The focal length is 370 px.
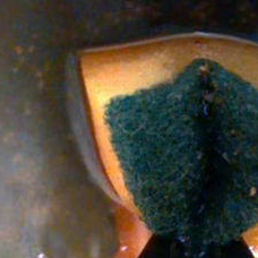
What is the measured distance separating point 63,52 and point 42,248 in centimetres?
5.6

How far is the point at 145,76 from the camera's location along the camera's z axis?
7.6cm

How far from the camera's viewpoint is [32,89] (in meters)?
0.094

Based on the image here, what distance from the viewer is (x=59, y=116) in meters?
0.095

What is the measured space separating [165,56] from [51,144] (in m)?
0.040

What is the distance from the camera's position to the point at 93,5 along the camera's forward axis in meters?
0.084

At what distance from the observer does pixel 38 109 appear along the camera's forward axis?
0.313 feet

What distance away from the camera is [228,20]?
0.260 feet

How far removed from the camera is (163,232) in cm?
8.0

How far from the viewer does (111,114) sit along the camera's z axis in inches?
3.03

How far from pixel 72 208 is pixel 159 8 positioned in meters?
0.058

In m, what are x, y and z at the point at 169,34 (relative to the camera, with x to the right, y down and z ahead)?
(0.009, -0.021, 0.082)

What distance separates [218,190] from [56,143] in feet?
0.144

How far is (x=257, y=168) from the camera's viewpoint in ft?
0.240

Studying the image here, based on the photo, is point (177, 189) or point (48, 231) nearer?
point (177, 189)

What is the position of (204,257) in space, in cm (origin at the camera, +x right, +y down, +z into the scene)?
(1.6, 2.7, 7.7)

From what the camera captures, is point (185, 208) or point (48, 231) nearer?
point (185, 208)

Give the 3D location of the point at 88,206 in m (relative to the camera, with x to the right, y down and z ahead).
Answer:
(-0.010, 0.021, 0.103)

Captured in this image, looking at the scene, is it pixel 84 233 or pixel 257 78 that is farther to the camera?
pixel 84 233
